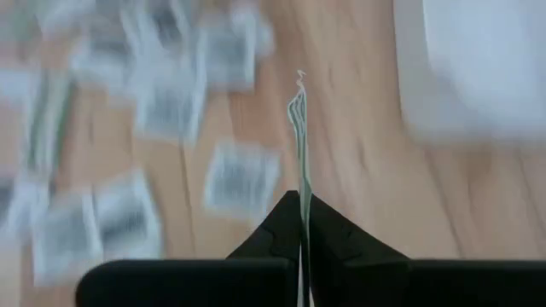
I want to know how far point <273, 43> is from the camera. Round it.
10 in
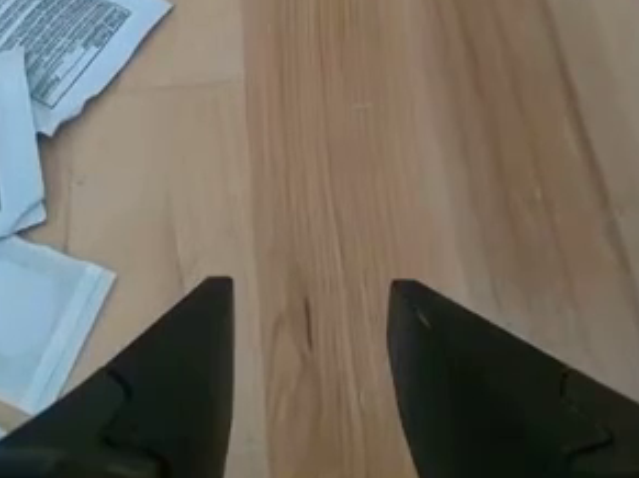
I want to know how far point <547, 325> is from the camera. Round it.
6 in
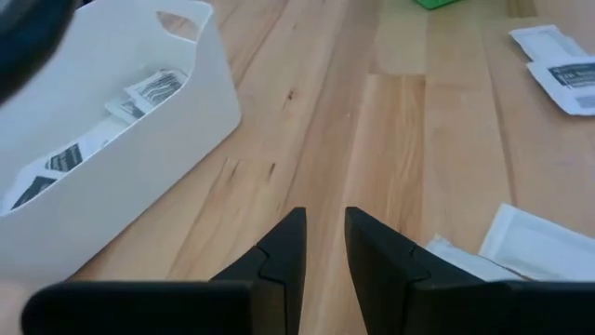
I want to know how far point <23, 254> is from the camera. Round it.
6 in
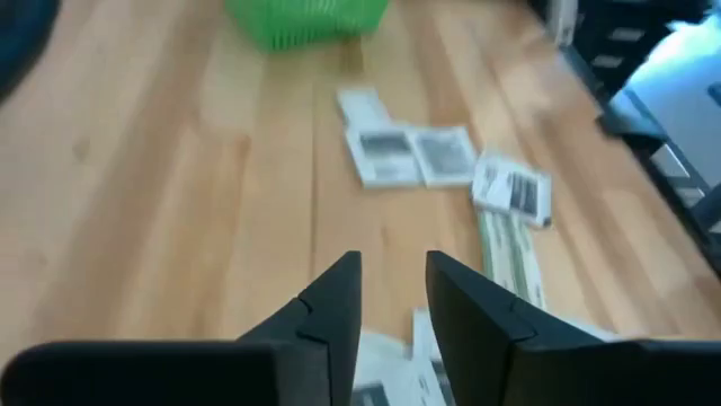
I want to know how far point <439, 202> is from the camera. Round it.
10 in
